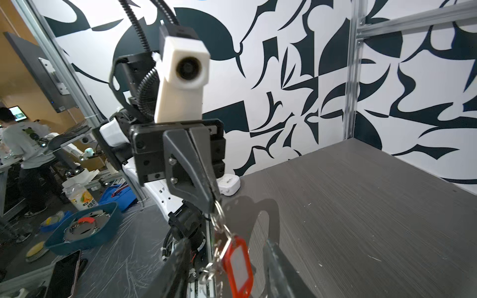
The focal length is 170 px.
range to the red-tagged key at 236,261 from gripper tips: 0.04 metres
